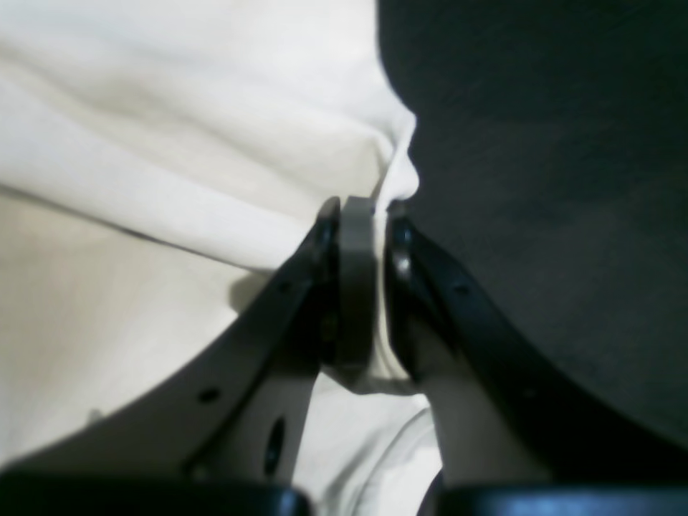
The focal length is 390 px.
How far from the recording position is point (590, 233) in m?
0.184

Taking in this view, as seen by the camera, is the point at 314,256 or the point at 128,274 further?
the point at 128,274

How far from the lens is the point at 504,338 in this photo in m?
0.067

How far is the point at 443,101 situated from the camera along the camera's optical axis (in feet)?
0.570

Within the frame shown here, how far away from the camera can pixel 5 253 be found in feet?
0.495

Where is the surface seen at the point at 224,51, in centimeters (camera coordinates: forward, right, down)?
(14.9, -4.4, -7.7)

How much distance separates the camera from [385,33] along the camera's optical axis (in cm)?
16.9

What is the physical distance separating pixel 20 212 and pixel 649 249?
27.4cm

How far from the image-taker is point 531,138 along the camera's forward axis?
0.178 metres

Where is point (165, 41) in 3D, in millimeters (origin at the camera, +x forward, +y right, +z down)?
(147, -65, -79)

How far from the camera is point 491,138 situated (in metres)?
0.177

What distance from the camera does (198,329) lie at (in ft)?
0.512

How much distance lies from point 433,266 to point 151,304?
118 millimetres

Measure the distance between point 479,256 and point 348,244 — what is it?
0.107m

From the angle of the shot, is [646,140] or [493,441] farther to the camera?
[646,140]

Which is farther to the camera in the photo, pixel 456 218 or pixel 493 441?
pixel 456 218

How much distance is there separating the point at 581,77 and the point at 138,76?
7.50 inches
